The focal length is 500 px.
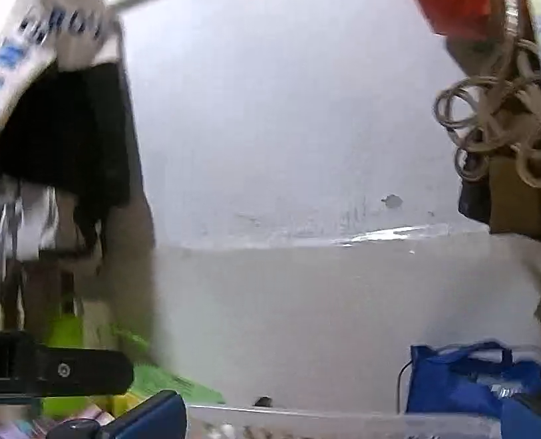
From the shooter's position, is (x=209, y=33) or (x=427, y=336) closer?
(x=427, y=336)

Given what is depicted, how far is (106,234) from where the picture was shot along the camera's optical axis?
1.332 m

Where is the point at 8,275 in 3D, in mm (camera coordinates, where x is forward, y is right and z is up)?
(1518, -898, -160)

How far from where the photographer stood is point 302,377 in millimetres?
1057

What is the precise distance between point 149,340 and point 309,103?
28.66 inches

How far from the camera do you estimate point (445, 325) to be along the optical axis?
35.80 inches

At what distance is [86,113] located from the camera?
119.2 cm

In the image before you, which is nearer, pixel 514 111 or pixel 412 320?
pixel 514 111

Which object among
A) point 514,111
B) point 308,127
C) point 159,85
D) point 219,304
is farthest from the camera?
point 159,85

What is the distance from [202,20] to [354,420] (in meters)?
1.121

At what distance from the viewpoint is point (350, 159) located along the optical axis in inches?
39.95

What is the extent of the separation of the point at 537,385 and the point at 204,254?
2.595ft

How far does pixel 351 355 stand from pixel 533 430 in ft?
3.109

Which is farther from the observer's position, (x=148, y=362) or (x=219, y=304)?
(x=148, y=362)

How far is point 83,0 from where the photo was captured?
1.201 metres

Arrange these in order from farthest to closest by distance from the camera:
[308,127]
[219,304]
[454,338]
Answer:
[219,304] → [308,127] → [454,338]

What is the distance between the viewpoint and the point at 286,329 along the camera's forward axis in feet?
3.539

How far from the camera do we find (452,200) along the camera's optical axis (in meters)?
0.910

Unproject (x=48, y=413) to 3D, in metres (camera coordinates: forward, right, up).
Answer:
(1.094, -0.575, -0.462)

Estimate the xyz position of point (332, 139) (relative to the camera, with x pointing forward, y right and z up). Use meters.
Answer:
(1.035, 0.127, 0.170)

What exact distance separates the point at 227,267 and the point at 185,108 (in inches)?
16.38

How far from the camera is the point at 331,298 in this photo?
3.369 ft

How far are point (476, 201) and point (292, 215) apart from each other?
45.5 cm
